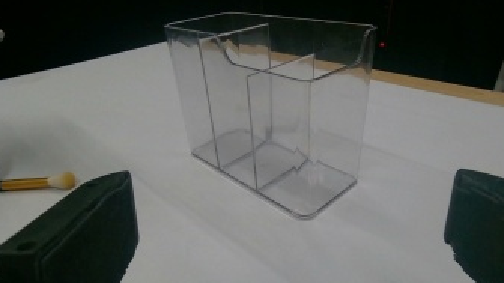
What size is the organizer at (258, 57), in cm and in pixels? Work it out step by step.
Physical size ≈ 12.2 cm
Opposite edges: (255, 192), (272, 15)
Size in the image = √((272 − 255)² + (192 − 15)²) = 178 px
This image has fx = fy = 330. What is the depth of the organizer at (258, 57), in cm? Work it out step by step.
Distance = focal length × physical size / size in the image = 330 × 12.2 / 178 = 22.6 cm
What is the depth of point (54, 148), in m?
0.297
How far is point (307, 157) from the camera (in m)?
0.172
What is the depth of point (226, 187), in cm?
23.0
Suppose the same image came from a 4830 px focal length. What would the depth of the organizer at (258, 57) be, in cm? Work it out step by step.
Distance = focal length × physical size / size in the image = 4830 × 12.2 / 178 = 331.0 cm
